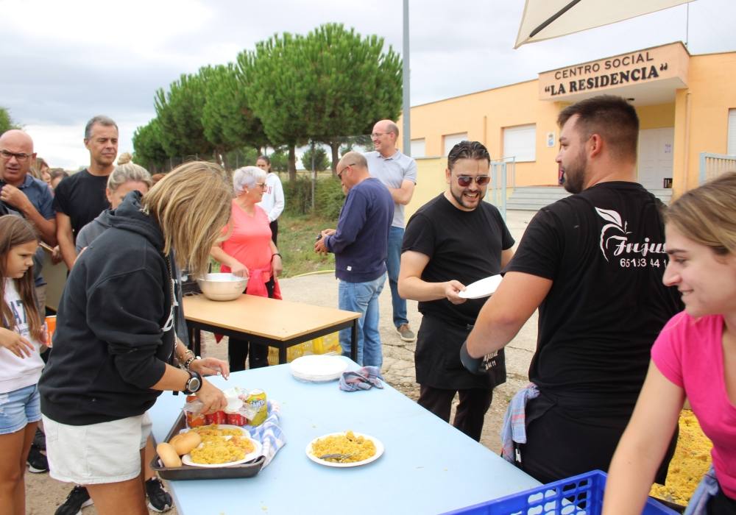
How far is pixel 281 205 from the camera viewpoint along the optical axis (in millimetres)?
7352

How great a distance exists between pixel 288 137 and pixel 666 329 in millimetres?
14529

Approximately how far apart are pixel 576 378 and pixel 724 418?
459 millimetres

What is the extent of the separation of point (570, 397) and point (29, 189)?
3.99 meters

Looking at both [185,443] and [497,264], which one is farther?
[497,264]

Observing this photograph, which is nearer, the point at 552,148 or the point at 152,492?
the point at 152,492

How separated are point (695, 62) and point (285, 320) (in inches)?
669

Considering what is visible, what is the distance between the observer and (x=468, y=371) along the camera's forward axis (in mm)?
2506

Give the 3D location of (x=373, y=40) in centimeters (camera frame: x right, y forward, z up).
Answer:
(15, 1418, 596)

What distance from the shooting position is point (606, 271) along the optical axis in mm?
1512

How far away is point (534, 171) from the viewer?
774 inches

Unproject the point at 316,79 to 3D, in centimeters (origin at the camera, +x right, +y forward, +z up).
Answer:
(-137, 1389, 479)

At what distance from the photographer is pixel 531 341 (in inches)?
217

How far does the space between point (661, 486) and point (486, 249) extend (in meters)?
1.39

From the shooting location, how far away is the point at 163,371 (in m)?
1.61

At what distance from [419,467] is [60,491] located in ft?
8.26

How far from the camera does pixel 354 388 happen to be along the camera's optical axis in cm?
218

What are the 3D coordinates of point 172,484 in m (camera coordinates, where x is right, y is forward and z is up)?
(-0.56, 1.47, -0.65)

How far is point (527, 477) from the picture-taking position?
1487mm

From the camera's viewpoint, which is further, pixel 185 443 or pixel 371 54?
pixel 371 54

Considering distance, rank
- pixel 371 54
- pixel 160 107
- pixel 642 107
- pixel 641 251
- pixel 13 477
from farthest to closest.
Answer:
pixel 160 107, pixel 642 107, pixel 371 54, pixel 13 477, pixel 641 251

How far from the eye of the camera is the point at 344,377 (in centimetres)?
224

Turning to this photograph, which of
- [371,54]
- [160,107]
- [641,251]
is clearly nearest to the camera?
[641,251]
